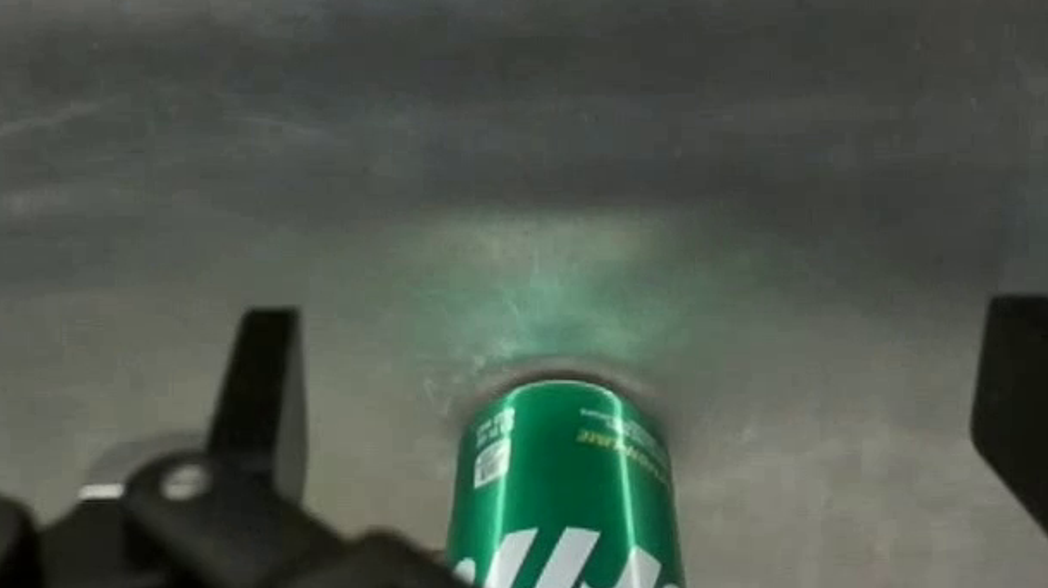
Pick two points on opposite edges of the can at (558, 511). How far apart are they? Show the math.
Actual size ~ 5.0 cm
Edge pixels: (449, 525), (674, 497)
Size in pixels = sqrt((674 - 449)**2 + (525 - 497)**2) = 227 px
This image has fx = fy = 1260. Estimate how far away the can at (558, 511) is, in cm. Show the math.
Depth = focal length * actual size / size in pixels = 1260 * 5.0 / 227 = 27.8 cm
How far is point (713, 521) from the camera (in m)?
0.331
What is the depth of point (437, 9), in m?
0.273
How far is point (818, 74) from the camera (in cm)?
27.2
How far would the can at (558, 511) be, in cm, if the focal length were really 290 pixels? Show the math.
Depth = focal length * actual size / size in pixels = 290 * 5.0 / 227 = 6.4 cm
